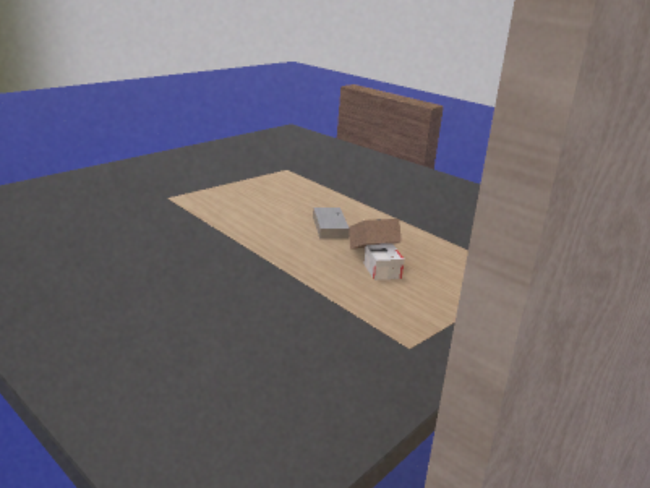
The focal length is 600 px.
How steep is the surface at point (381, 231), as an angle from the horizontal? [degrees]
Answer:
58 deg
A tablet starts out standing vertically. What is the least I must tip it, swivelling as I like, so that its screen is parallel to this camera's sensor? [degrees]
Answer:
26 deg
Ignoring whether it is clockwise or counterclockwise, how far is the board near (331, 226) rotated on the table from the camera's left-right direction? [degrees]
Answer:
81 deg
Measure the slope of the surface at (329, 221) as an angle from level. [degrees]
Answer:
1 deg
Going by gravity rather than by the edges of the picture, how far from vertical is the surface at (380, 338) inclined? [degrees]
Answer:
89 deg
